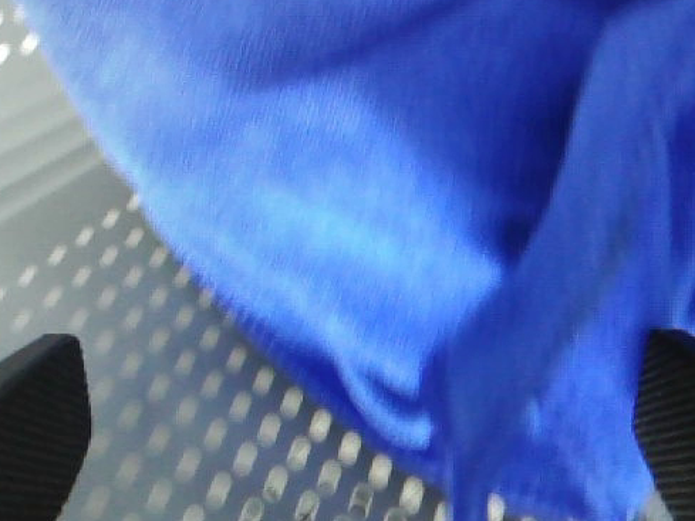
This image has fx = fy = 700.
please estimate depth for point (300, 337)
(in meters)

0.197

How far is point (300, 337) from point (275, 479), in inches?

1.5

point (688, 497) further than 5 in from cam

No

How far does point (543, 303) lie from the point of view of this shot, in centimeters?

13.7

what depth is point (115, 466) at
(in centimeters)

19.1

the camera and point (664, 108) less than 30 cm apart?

Yes

